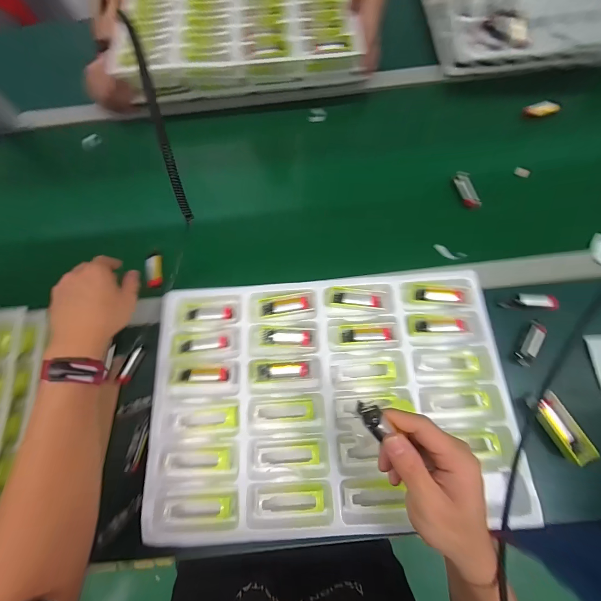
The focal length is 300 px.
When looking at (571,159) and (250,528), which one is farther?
(571,159)

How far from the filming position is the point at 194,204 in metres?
1.050

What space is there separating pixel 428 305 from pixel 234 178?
0.861 m

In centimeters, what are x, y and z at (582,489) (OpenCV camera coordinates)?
(40.2, 27.0, 42.8)

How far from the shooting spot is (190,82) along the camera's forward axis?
589 mm

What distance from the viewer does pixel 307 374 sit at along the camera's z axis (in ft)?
1.341

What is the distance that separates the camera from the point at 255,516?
35.0cm

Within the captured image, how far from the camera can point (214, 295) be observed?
0.445 metres

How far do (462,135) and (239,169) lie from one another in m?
0.686

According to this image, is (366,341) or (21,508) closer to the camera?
(21,508)

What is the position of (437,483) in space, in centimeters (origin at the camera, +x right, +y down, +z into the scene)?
(10.5, 14.1, 23.0)

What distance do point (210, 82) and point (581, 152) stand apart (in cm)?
69.9

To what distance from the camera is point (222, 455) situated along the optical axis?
0.370 m

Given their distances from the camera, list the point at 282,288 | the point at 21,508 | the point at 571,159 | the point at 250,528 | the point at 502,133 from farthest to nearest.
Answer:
1. the point at 502,133
2. the point at 571,159
3. the point at 282,288
4. the point at 250,528
5. the point at 21,508

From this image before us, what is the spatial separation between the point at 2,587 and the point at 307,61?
774 millimetres

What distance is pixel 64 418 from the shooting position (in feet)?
0.940

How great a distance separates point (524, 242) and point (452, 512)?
60.4cm

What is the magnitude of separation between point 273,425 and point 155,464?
153 millimetres

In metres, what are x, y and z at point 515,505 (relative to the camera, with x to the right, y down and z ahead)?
(0.253, 0.241, 0.352)

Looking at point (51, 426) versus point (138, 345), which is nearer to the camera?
point (51, 426)

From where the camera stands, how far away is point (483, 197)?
72.5cm

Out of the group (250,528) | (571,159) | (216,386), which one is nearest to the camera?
(250,528)

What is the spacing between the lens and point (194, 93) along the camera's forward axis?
2.000ft
